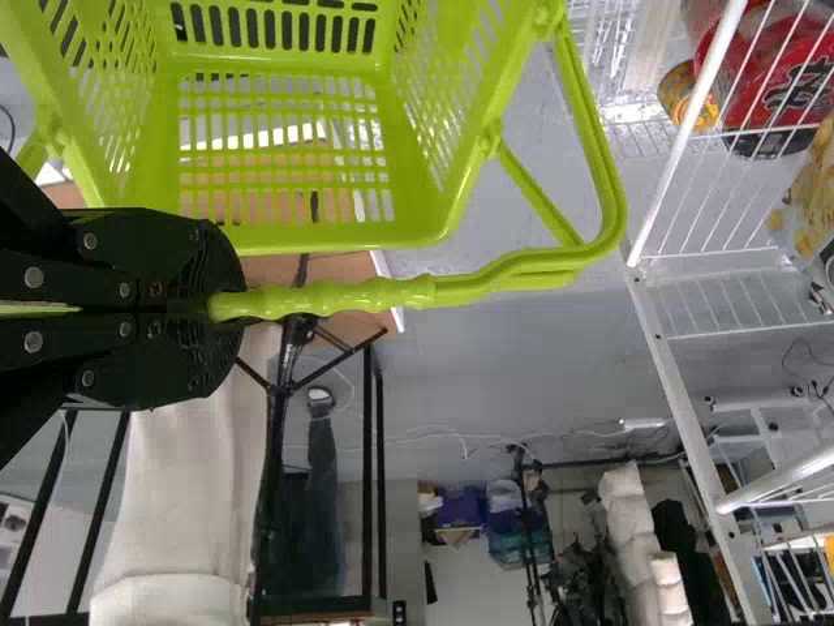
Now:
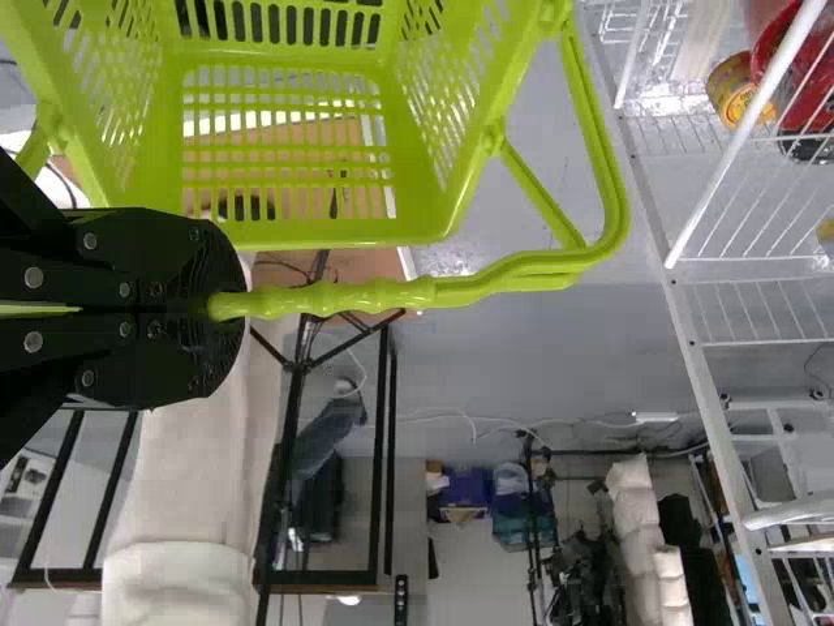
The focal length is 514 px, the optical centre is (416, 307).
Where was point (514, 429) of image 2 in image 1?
[504, 445]
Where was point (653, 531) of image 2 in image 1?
[648, 539]
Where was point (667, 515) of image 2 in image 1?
[661, 522]
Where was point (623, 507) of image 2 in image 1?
[616, 517]
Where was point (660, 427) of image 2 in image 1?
[647, 433]
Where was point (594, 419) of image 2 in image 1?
[583, 429]
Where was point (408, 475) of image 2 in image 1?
[400, 497]
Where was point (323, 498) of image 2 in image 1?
[315, 526]
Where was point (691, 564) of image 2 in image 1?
[688, 569]
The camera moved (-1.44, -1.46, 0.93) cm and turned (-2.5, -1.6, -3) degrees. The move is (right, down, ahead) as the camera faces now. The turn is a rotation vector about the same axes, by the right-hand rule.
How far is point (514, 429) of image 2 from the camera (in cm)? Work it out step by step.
In image 1: (504, 445)
Lens distortion: small
Without the rotation = (504, 445) rotated by (2.5, 1.6, 3) degrees = (511, 427)
Disparity in x = 511 - 514 = -3 px, too small to triangulate
Depth: about 287.5 cm
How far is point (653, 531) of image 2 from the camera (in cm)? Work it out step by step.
In image 1: (648, 539)
Lens distortion: small
Without the rotation = (648, 539) rotated by (2.5, 1.6, 3) degrees = (649, 527)
Disparity in x = 649 - 653 = -4 px, too small to triangulate
Depth: about 258.3 cm
